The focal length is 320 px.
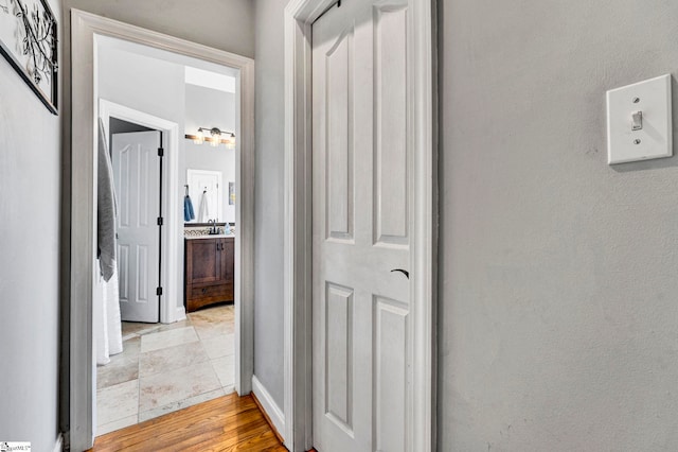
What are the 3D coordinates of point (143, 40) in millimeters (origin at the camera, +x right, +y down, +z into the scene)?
(-1087, -1028, 1789)

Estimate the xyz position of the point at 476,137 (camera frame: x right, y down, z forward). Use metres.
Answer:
(0.31, -0.20, 0.73)

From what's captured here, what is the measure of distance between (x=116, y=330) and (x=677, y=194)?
3419 millimetres

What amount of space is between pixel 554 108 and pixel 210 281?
405 centimetres

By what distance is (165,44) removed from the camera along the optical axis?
1.85m

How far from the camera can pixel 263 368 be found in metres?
1.97

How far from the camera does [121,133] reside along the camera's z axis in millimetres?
3578

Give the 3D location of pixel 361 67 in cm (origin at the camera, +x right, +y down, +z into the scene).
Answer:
(9, -64, 129)

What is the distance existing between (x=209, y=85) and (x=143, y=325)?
3236 mm

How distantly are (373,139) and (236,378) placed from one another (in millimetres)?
1811

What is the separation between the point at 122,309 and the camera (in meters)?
3.56

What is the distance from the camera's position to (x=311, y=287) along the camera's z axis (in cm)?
160

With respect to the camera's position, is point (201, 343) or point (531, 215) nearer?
point (531, 215)

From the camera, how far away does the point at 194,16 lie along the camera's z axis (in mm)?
1959

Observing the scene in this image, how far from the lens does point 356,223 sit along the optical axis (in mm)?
1343

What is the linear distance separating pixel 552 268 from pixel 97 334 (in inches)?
120

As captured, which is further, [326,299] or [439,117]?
[326,299]

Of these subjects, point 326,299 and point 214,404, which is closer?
point 326,299

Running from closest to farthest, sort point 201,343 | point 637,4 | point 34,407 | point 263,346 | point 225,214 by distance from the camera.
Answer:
1. point 637,4
2. point 34,407
3. point 263,346
4. point 201,343
5. point 225,214

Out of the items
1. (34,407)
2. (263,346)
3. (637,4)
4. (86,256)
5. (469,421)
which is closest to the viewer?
(637,4)

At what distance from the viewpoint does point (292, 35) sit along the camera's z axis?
156 centimetres

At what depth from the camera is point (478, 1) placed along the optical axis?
725 mm

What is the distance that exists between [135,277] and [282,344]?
265 centimetres
